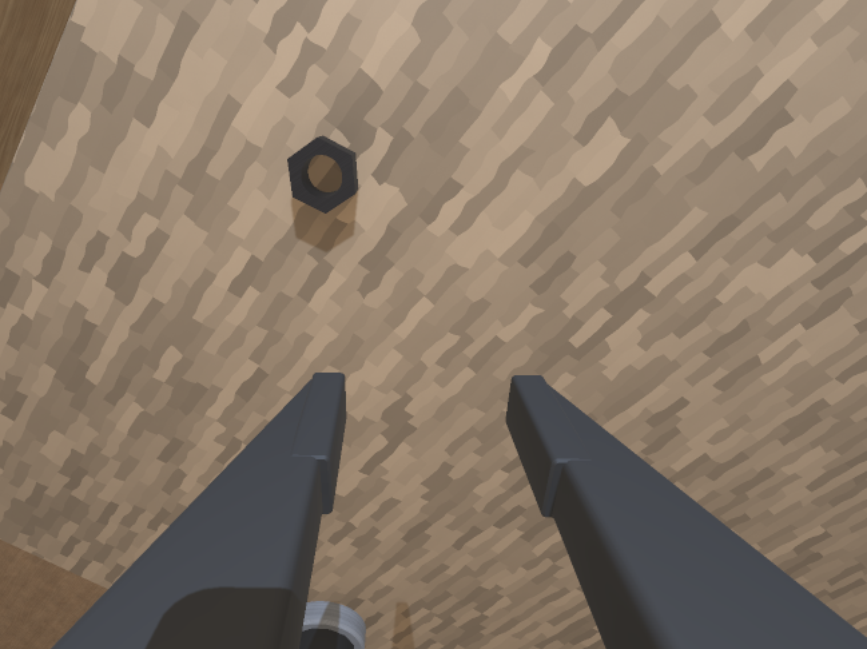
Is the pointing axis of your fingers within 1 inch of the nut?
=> No.
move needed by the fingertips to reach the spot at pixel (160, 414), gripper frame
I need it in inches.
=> 7.9 inches left, 6.4 inches down, 7.7 inches forward.
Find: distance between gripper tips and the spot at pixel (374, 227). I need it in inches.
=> 7.5 inches.
